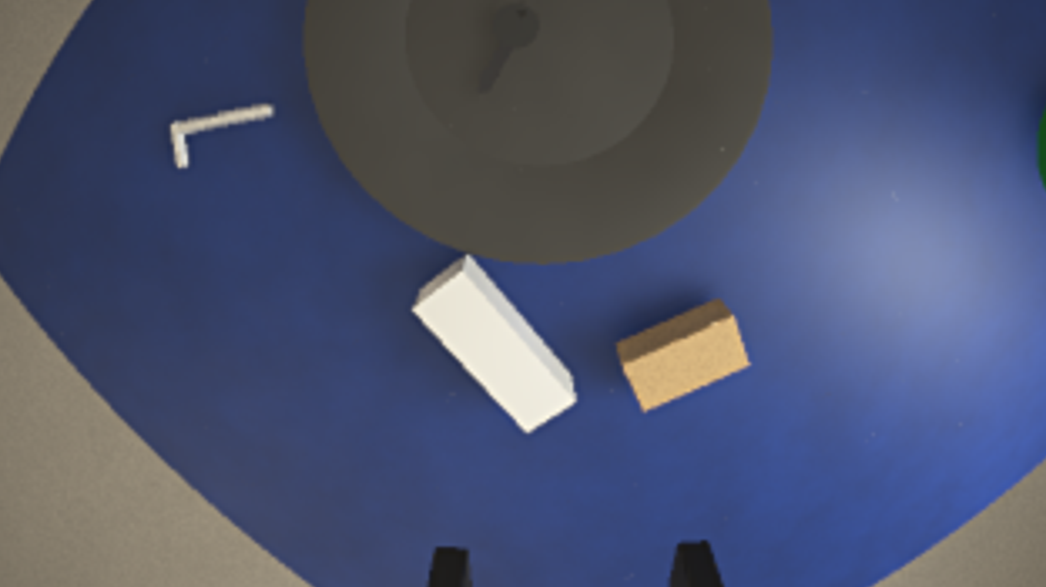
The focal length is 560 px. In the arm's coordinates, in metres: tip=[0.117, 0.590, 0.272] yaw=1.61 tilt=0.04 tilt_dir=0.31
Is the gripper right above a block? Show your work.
Block: at (494, 343)
Where the gripper would land: (545, 282)
Error right in the image ≈ -0.028 m
Error up in the image ≈ -0.024 m
Image right, in the arm's axes = (cos(yaw), sin(yaw)) = (cos(1.61), sin(1.61)) = (-0.039, 0.999)
Image up, in the arm's axes = (-sin(yaw), cos(yaw)) = (-0.999, -0.039)
Move = error right · image right + error up · image up = -0.028 · (-0.039, 0.999) + (-0.024) · (-0.999, -0.039) = (0.025, -0.027) m
Goal = tip + move = (0.117, 0.590) + (0.025, -0.027) = (0.142, 0.563) m
Distance to move = √(0.025² + (-0.027)²) = 0.037 m
Lined up (within 0.02 m)? 0.037 ≥ 0.02, so no
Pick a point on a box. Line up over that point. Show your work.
Box: at (682, 353)
Where the gripper would land: (545, 282)
Error right in the image ≈ 0.077 m
Error up in the image ≈ -0.033 m
Image right, in the arm's axes = (cos(yaw), sin(yaw)) = (cos(1.61), sin(1.61)) = (-0.039, 0.999)
Image up, in the arm's axes = (-sin(yaw), cos(yaw)) = (-0.999, -0.039)
Move = error right · image right + error up · image up = 0.077 · (-0.039, 0.999) + (-0.033) · (-0.999, -0.039) = (0.030, 0.078) m
Goal = tip + move = (0.117, 0.590) + (0.030, 0.078) = (0.147, 0.668) m
Distance to move = √(0.030² + 0.078²) = 0.084 m
Already lined up (within 0.02 m)? 0.084 ≥ 0.02, so no
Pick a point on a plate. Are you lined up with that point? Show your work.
Plate: at (598, 65)
Where the gripper would land: (545, 282)
Error right in the image ≈ 0.029 m
Error up in the image ≈ 0.121 m
Image right, in the arm's axes = (cos(yaw), sin(yaw)) = (cos(1.61), sin(1.61)) = (-0.039, 0.999)
Image up, in the arm's axes = (-sin(yaw), cos(yaw)) = (-0.999, -0.039)
Move = error right · image right + error up · image up = 0.029 · (-0.039, 0.999) + 0.121 · (-0.999, -0.039) = (-0.122, 0.024) m
Goal = tip + move = (0.117, 0.590) + (-0.122, 0.024) = (-0.005, 0.614) m
Distance to move = √((-0.122)² + 0.024²) = 0.124 m
Lined up (within 0.02 m)? 0.124 ≥ 0.02, so no
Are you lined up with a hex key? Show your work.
Hex key: at (212, 122)
Where the gripper would land: (545, 282)
Error right in the image ≈ -0.185 m
Error up in the image ≈ 0.106 m
Image right, in the arm's axes = (cos(yaw), sin(yaw)) = (cos(1.61), sin(1.61)) = (-0.039, 0.999)
Image up, in the arm's axes = (-sin(yaw), cos(yaw)) = (-0.999, -0.039)
Move = error right · image right + error up · image up = -0.185 · (-0.039, 0.999) + 0.106 · (-0.999, -0.039) = (-0.099, -0.189) m
Goal = tip + move = (0.117, 0.590) + (-0.099, -0.189) = (0.018, 0.401) m
Distance to move = √((-0.099)² + (-0.189)²) = 0.213 m
Lined up (within 0.02 m)? 0.213 ≥ 0.02, so no
